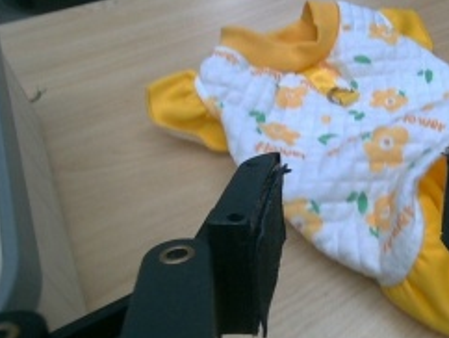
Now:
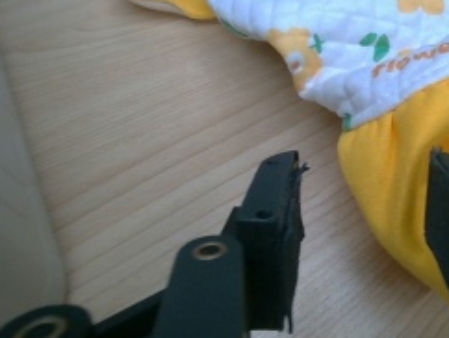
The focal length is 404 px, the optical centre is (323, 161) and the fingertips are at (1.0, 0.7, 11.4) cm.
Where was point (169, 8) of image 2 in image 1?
[194, 139]
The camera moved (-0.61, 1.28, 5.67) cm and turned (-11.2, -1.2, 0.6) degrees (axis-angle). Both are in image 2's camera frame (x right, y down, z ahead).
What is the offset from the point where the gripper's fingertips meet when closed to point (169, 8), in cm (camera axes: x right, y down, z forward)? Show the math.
In image 1: (194, 139)
Lens distortion: small
With the camera's turn undone = (194, 139) rotated by (11.2, 1.2, -0.6) degrees = (199, 60)
Shift in y = 60 - 8 = 52 px
Pixels from centre = 60 - 161 = -101 px
Depth = (focal length * move down - pixels from centre * move ahead) / shift = (404 * 1.28 - (-101) * 5.67) / 52 = (517.12 - (-572.67)) / 52 = 1089.79 / 52 = 21.0 cm
Right of the camera = (x - centre x) * depth / focal length = (169 - 323) * 21.0 / 404 = -8.0 cm
Down from the camera = (y - centre y) * depth / focal length = (8 - 161) * 21.0 / 404 = -8.0 cm
Offset = (right, down, depth) - fingertips = (-8.0, -8.0, 21.0) - (1.0, 0.7, 11.4) = (-9.0, -8.7, 9.6) cm
Between the fingers? no
